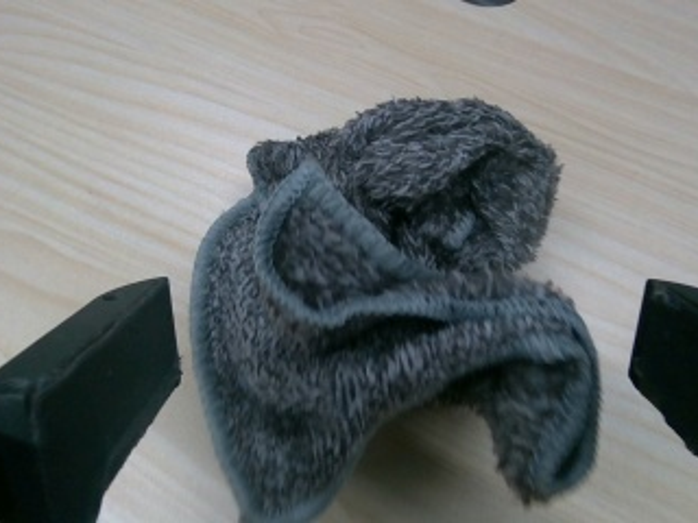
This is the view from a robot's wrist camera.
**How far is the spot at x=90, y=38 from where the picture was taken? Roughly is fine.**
The camera is 0.25 metres from the spot at x=90, y=38.

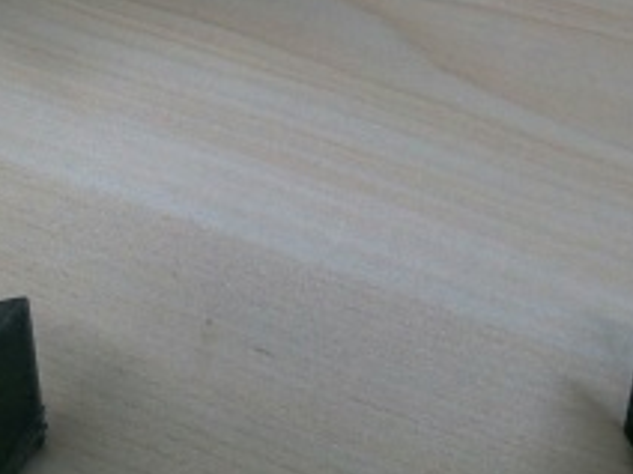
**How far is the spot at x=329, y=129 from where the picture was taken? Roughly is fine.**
The camera is 0.13 metres from the spot at x=329, y=129.

